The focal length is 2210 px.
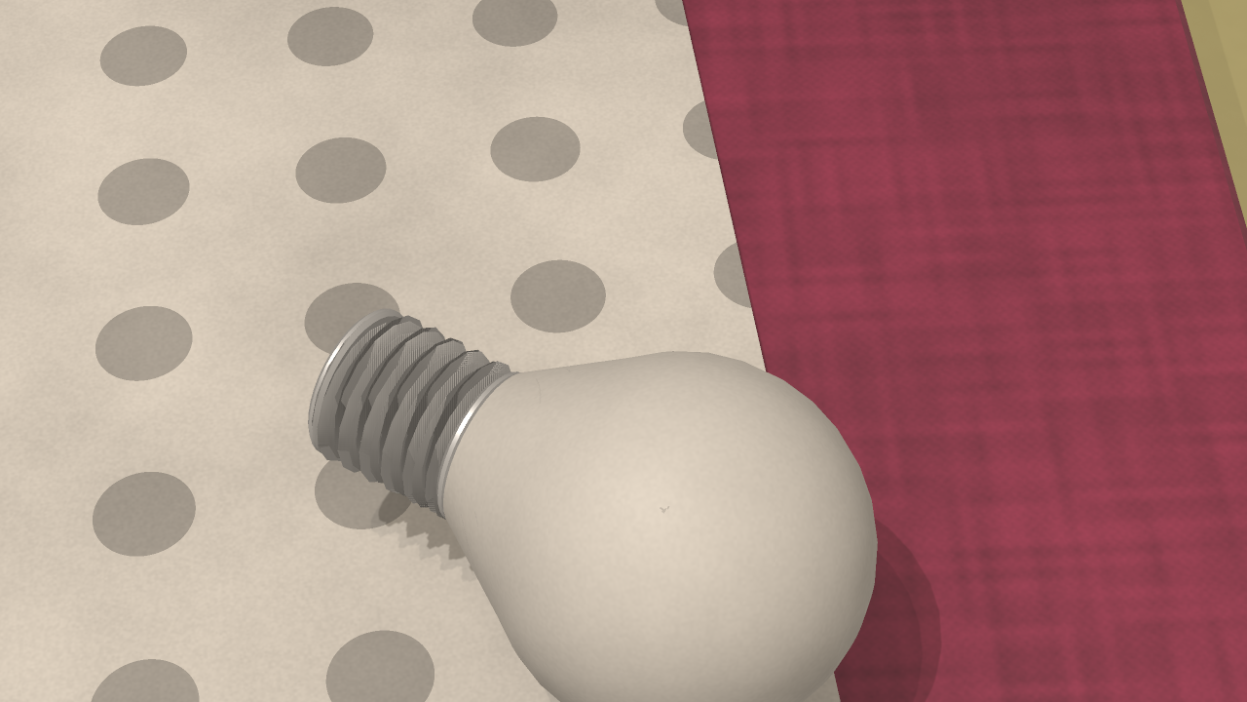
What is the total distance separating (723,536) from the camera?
0.30 meters

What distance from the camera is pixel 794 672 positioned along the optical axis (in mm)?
306

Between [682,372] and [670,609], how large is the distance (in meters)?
0.04

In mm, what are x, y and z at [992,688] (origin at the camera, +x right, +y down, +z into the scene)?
(57, 52, 344)

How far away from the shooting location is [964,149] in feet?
1.37

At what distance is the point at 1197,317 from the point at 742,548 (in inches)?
5.12

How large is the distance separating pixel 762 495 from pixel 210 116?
169 millimetres

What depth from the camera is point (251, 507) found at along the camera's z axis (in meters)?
0.36

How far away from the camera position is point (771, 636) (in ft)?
0.99

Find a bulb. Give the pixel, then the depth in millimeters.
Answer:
[621,509], 298 millimeters

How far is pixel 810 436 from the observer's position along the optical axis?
1.015ft

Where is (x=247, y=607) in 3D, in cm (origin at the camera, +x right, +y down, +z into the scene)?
(-6.0, 4.1, 35.3)

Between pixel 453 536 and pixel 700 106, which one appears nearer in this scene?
pixel 453 536

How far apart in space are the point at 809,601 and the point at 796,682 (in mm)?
14

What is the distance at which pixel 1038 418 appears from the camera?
1.236 ft

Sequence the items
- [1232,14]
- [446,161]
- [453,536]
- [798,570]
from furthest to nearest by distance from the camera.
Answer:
[1232,14] → [446,161] → [453,536] → [798,570]

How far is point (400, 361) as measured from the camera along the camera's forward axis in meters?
0.33

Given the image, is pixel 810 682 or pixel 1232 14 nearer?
pixel 810 682
